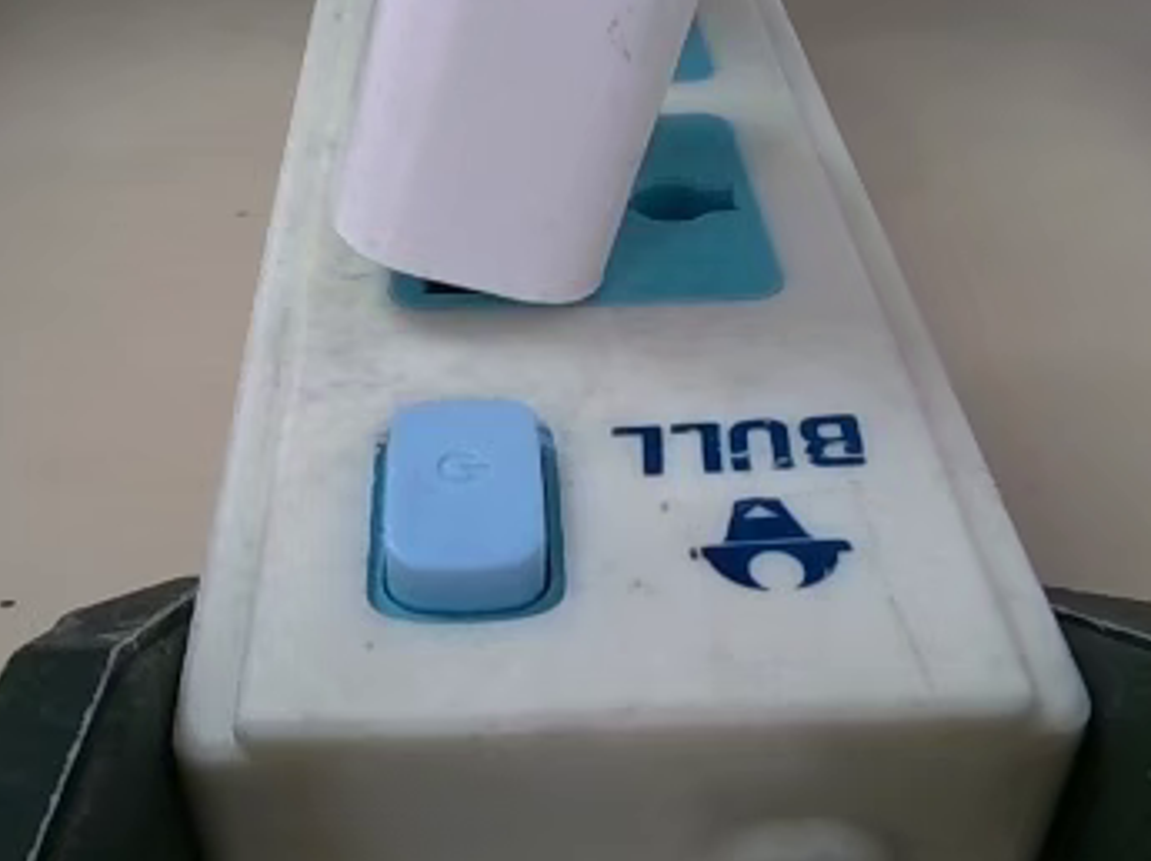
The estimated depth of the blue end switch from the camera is 86 mm.
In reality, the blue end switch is 12 mm wide.
